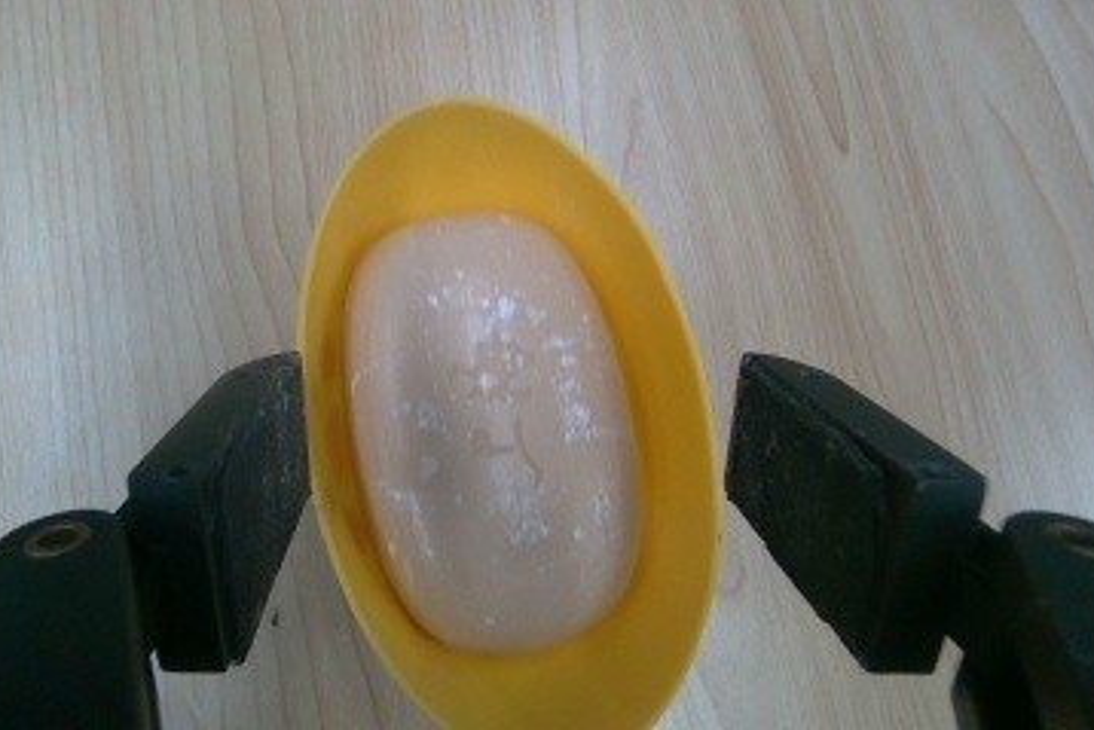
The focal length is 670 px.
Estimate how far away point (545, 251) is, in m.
0.14
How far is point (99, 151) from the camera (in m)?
0.19
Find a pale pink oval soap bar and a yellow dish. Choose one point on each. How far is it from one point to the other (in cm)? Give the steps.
Pale pink oval soap bar: at (493, 426), depth ≈ 12.6 cm
Yellow dish: at (459, 157), depth ≈ 13.9 cm
Offset across the image ≈ 5.5 cm
Depth offset = 13.9 − 12.6 = 1.3 cm
Distance = √(offset across the image² + depth offset²) = √(5.5² + 1.3²) = 5.7 cm
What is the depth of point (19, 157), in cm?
18.9
